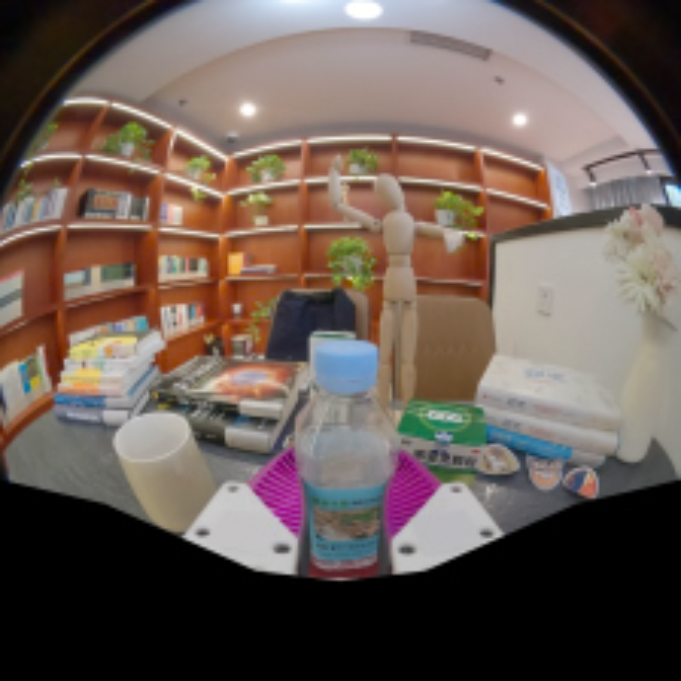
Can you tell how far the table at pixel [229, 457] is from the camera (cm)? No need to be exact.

That's 28 cm.

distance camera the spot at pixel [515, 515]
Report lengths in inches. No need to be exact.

The camera is 7 in from the spot at pixel [515, 515].

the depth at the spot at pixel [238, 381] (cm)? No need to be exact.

Its depth is about 39 cm.

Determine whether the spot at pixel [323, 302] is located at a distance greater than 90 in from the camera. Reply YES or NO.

NO

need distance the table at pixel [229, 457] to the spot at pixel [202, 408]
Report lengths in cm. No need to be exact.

About 9 cm apart.

